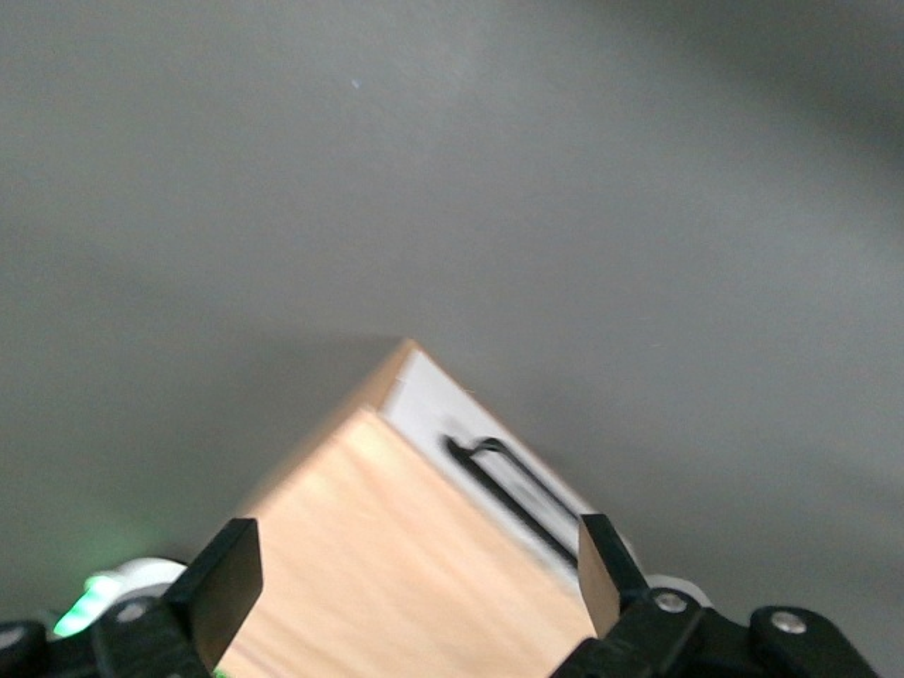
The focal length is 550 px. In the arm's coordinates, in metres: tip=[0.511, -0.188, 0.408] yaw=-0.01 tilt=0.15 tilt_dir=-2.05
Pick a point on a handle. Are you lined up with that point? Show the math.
Handle: at (509, 488)
Spot straight below the gripper: (473, 315)
Gap right in the picture ≈ 0.033 m
Gap up in the picture ≈ -0.118 m
Picture right, in the arm's axes = (cos(yaw), sin(yaw)) = (cos(-0.01), sin(-0.01)) = (1.000, -0.010)
Picture up, in the arm's axes = (-sin(yaw), cos(yaw)) = (0.010, 1.000)
Move = gap right * picture right + gap up * picture up = 0.033 * (1.000, -0.010) + (-0.118) * (0.010, 1.000) = (0.032, -0.118) m
New position = tip + move = (0.511, -0.188) + (0.032, -0.118) = (0.543, -0.306) m
Length of the move = sqrt(0.032^2 + (-0.118)^2) = 0.122 m
Lined up (within 0.02 m)? 0.122 >= 0.02, so no
